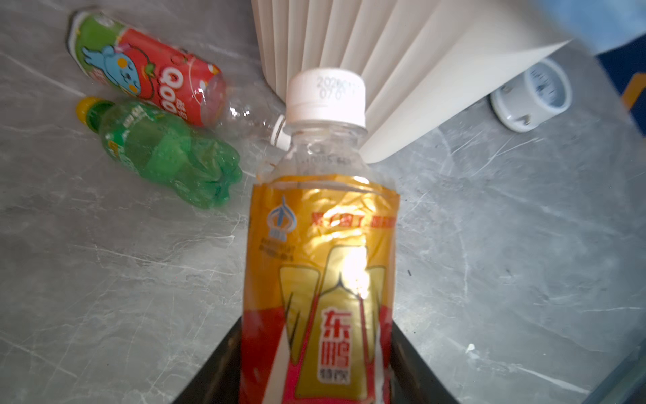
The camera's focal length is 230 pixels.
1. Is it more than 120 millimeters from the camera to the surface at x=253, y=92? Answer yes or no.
yes
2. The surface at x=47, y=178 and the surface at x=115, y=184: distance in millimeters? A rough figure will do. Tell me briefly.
About 60 millimeters.
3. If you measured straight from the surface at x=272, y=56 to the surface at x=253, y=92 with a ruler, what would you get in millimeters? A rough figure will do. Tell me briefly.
Looks like 72 millimeters.
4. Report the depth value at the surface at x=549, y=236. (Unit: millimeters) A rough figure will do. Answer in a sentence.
I'd estimate 315 millimeters.
